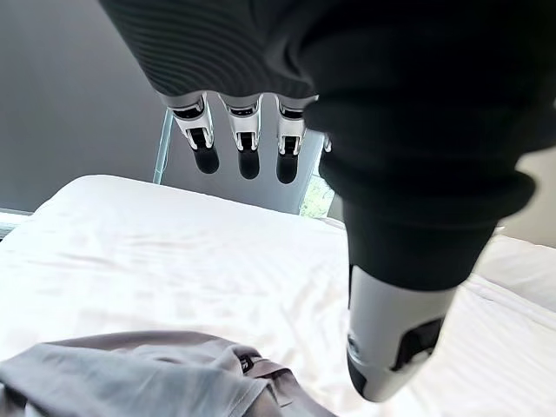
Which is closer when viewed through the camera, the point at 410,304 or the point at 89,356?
the point at 410,304

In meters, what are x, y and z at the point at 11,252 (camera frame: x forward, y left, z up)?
(0.334, 0.336, -0.035)

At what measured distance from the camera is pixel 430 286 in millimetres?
70

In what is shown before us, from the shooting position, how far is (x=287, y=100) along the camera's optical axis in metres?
0.128

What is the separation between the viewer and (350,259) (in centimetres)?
8.1

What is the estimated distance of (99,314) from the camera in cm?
28.8

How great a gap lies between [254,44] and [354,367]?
0.103 metres

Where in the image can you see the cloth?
[148, 379]

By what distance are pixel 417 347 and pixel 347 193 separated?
5.3 centimetres

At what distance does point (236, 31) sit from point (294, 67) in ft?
0.056

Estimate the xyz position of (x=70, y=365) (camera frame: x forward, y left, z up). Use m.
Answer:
(0.190, 0.149, -0.099)

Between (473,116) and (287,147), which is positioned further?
(287,147)

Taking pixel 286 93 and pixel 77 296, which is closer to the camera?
pixel 286 93

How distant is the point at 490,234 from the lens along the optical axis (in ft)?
0.212

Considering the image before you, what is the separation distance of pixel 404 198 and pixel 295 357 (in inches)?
11.80

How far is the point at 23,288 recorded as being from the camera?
0.287m

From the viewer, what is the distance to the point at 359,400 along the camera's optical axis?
0.929 ft

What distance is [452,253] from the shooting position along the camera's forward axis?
6.5 cm
